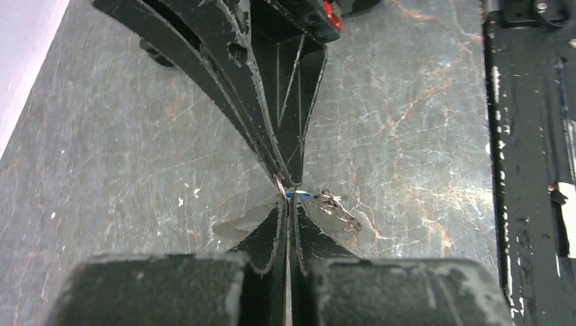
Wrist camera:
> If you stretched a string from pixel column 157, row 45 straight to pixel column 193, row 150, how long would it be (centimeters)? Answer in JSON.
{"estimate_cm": 27.8}
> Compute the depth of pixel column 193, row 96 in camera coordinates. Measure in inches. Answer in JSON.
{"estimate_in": 16.5}
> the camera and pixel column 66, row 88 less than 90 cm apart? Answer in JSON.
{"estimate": true}
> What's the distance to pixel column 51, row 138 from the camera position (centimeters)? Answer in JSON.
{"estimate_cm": 46.0}
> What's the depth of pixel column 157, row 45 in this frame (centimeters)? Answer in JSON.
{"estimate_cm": 12.4}
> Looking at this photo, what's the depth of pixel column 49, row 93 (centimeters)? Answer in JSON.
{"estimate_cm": 49.5}
